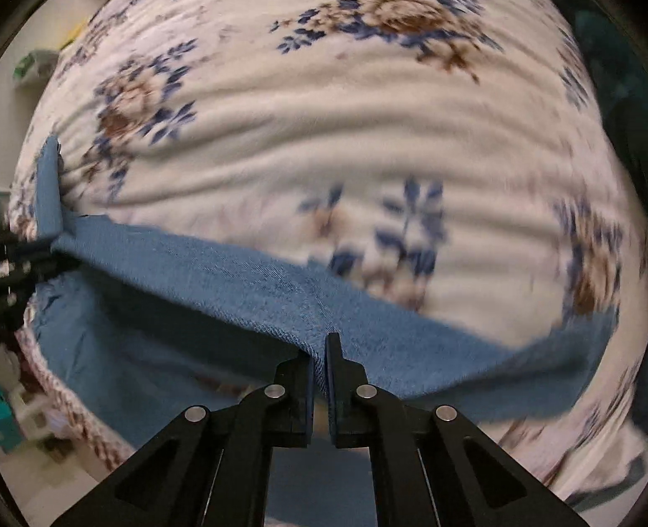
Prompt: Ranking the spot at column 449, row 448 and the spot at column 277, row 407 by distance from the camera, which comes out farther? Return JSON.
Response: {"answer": "spot at column 277, row 407"}

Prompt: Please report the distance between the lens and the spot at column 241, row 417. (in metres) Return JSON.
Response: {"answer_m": 0.054}

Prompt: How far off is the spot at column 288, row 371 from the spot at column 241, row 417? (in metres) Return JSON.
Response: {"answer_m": 0.030}

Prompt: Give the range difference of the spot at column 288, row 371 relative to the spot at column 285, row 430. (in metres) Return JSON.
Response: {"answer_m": 0.026}

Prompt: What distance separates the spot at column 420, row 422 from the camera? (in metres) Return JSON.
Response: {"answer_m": 0.056}

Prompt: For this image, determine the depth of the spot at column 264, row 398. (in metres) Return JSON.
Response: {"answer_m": 0.063}

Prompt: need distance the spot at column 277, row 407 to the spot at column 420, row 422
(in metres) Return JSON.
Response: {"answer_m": 0.040}

